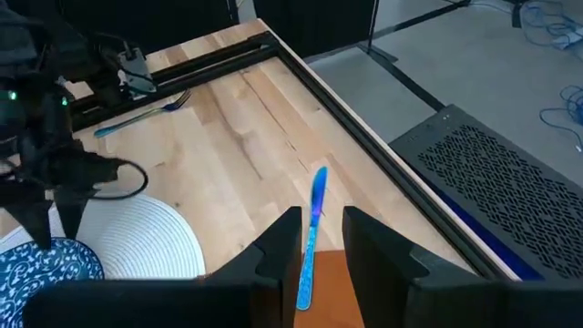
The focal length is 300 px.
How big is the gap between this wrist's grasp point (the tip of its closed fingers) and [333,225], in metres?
0.341

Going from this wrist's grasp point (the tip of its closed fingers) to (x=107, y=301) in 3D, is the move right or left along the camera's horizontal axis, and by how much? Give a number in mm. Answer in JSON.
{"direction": "left", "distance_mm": 33}

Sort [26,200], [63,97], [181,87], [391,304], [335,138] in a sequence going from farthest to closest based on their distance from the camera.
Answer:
[181,87] → [335,138] → [63,97] → [26,200] → [391,304]

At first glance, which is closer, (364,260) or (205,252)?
(364,260)

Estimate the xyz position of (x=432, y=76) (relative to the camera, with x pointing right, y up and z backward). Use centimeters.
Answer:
(82.7, 53.1, -175.5)

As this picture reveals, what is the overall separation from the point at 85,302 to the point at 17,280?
529mm

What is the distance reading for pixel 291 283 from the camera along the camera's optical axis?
68 mm

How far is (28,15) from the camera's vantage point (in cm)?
41.2

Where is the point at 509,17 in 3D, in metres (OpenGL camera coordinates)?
(1.544, 1.053, -2.093)

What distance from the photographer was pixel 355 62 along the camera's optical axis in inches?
73.23

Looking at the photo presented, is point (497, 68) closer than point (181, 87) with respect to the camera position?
No

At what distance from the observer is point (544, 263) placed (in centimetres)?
53.1

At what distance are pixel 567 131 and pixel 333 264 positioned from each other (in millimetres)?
1686

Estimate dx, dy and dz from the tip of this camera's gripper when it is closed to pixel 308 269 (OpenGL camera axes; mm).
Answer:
(10, -123, -292)

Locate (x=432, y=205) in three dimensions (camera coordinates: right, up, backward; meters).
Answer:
(0.204, -0.059, -0.434)

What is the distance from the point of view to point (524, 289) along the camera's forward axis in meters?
0.034

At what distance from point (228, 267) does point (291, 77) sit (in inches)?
24.56

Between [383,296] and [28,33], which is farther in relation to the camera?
[28,33]

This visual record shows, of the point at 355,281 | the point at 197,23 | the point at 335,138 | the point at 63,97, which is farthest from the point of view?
the point at 197,23

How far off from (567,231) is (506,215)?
10.4 cm

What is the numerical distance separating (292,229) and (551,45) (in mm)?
2550

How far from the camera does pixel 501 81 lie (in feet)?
5.555

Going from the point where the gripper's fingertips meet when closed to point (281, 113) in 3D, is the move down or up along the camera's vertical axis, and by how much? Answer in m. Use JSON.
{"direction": "up", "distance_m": 0.121}

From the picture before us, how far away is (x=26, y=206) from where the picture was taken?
35.2cm

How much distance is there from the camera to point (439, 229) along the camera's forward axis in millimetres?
424

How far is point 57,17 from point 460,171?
0.801 meters

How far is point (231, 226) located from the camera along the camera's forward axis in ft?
1.464
